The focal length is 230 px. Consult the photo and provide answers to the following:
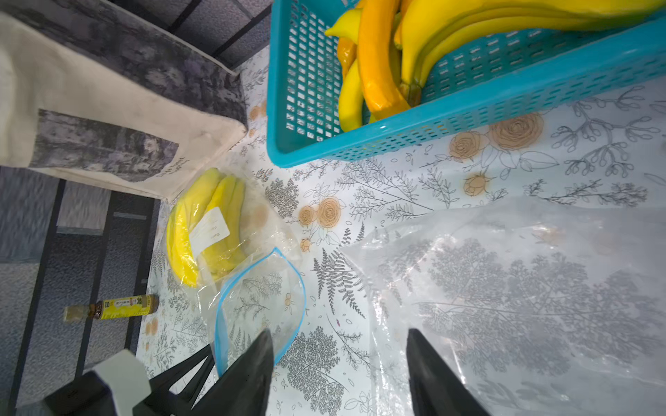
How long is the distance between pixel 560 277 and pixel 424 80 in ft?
0.682

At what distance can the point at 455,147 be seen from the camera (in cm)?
23.8

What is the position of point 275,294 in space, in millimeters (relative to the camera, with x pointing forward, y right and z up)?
(352, -91, -119)

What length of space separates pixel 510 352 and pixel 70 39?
603 millimetres

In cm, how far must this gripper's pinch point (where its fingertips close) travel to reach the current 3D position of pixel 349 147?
13.7

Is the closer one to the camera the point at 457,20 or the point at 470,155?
the point at 457,20

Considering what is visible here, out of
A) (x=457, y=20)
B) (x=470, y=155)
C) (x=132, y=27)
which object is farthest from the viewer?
(x=132, y=27)

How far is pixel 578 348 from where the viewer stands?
16.9 cm

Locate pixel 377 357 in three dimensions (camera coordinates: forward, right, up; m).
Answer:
(0.250, 0.045, -0.148)

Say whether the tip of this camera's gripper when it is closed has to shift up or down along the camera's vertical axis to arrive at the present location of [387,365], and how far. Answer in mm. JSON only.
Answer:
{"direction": "down", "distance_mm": 101}

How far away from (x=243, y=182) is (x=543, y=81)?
0.420 meters

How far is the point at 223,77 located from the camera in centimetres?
48.9

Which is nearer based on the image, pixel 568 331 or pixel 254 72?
pixel 568 331

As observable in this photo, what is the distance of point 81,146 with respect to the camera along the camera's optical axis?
35.6 centimetres

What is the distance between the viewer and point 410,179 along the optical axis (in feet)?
0.853

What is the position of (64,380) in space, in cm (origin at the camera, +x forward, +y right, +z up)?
(54.5, -63.6, -37.2)

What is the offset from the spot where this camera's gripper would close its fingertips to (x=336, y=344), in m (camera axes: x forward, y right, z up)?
(0.186, 0.000, -0.101)

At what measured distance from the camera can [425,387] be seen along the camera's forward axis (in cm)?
7.6

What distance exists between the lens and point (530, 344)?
18.4 cm

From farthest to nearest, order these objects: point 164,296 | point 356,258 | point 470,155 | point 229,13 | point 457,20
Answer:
point 164,296, point 229,13, point 356,258, point 470,155, point 457,20

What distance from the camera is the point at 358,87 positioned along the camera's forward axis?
0.272m

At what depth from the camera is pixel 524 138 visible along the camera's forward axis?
0.206 metres

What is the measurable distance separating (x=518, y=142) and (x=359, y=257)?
18.8 cm

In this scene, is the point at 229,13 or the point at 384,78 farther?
the point at 229,13

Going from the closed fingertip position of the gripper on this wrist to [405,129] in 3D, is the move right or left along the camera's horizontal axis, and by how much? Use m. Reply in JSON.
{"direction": "right", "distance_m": 0.048}

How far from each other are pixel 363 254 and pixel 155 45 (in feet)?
1.588

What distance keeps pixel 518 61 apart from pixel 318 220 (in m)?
0.265
